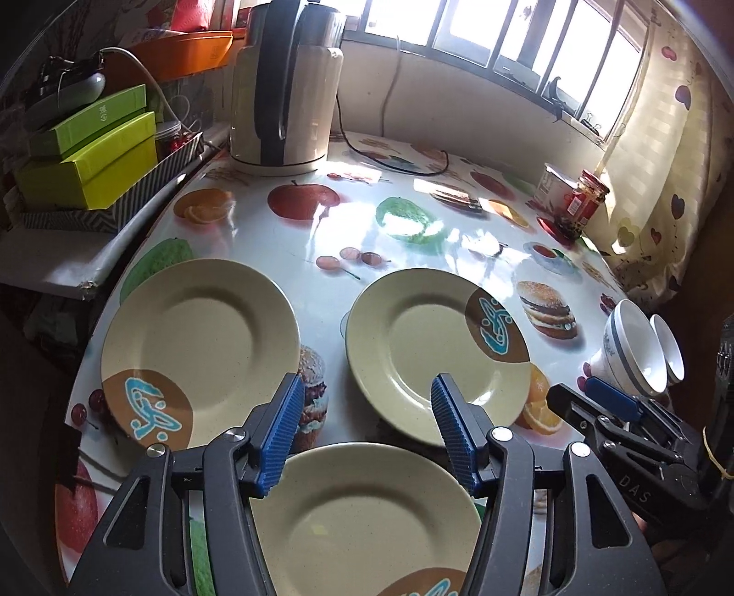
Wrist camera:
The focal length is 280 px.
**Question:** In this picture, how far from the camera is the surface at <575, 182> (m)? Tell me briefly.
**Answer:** 0.439m or so.

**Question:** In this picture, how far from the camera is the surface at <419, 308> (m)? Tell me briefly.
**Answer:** 0.221m or so.

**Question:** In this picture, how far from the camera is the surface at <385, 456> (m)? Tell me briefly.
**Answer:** 0.145m or so.

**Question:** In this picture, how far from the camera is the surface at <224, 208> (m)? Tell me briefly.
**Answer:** 0.264m or so.

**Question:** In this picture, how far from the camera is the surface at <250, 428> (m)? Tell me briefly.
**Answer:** 0.079m or so.

